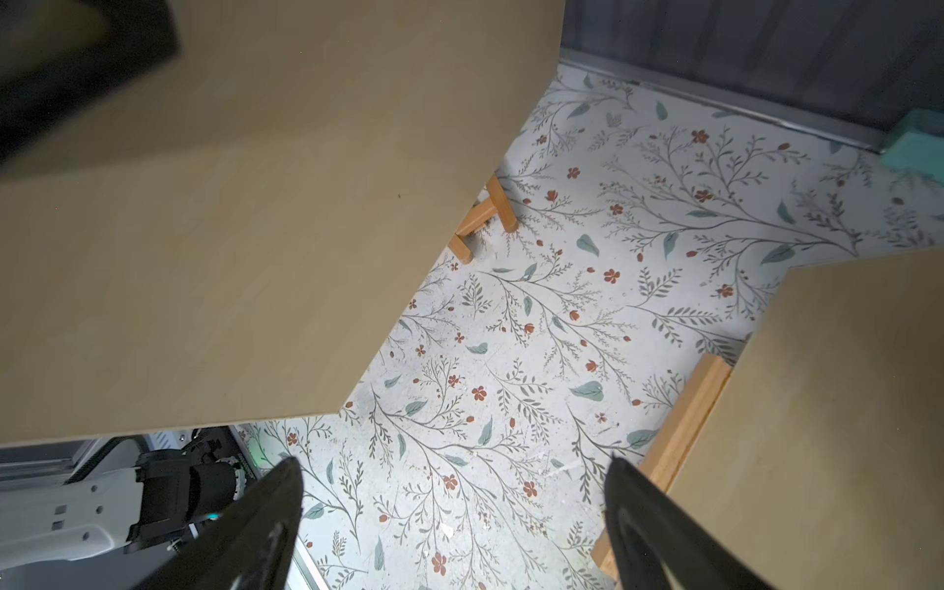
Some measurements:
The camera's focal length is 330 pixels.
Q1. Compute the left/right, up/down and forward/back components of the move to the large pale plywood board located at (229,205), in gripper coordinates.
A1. 0.096m left / 0.056m up / 0.075m forward.

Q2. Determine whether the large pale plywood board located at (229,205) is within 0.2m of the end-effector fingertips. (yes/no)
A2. Yes.

